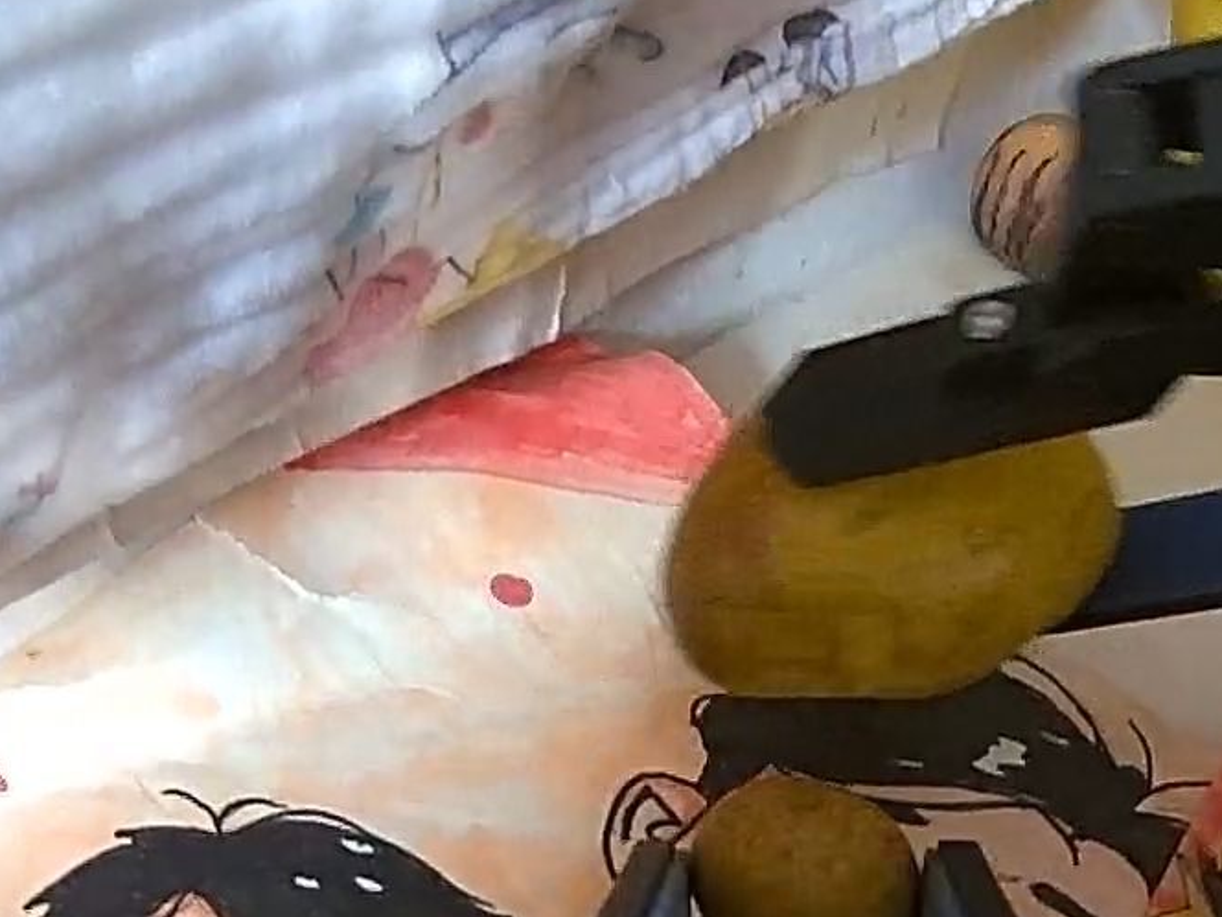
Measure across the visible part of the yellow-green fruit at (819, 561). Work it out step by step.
Physical size: about 6.2 cm
Edge pixels: (668, 553), (1100, 577)
Size in the image = sqrt((1100 - 668)^2 + (577 - 553)^2) = 433 px
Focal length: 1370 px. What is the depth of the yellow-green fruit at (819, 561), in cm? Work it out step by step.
Depth = focal length * physical size / size in the image = 1370 * 6.2 / 433 = 19.6 cm
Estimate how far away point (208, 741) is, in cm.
18.9
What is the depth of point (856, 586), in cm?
18.3
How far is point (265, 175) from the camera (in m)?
0.123
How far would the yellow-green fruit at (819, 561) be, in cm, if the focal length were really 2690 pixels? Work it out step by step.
Depth = focal length * physical size / size in the image = 2690 * 6.2 / 433 = 38.5 cm
